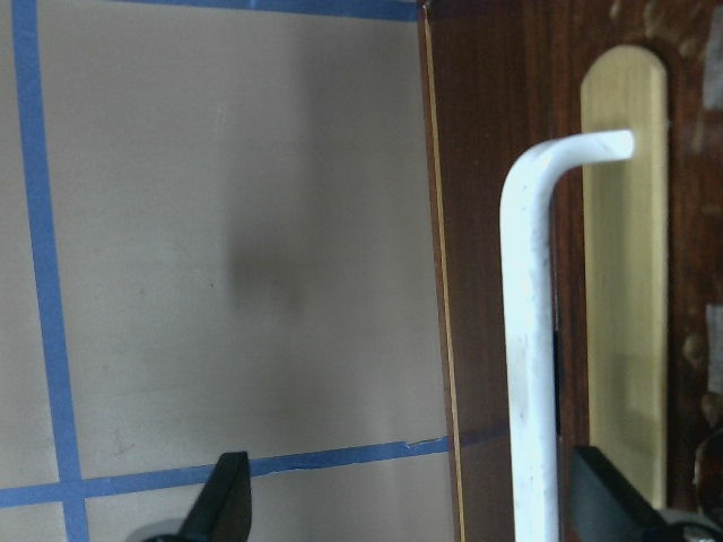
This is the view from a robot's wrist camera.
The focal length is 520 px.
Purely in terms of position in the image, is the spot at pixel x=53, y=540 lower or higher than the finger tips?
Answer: lower
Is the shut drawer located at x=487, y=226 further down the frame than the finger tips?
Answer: no
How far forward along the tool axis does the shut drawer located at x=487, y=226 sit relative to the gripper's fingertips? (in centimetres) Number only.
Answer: 8
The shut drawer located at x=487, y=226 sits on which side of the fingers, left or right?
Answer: right
